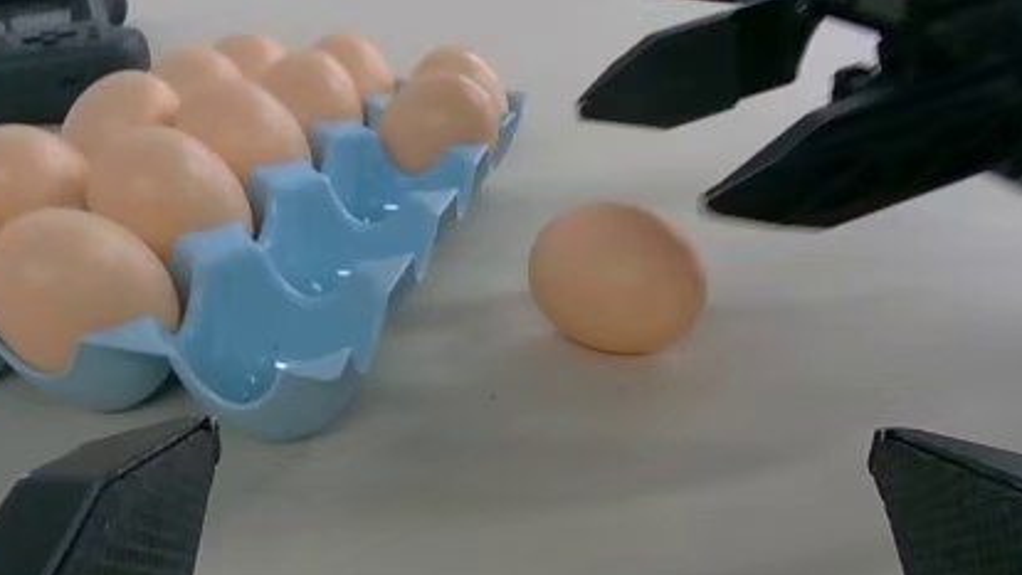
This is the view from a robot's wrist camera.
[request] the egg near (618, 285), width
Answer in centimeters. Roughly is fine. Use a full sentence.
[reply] The true width of the egg near (618, 285) is 5 cm.
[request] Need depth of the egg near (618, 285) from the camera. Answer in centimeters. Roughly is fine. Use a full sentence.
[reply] The egg near (618, 285) is at a depth of 26 cm.
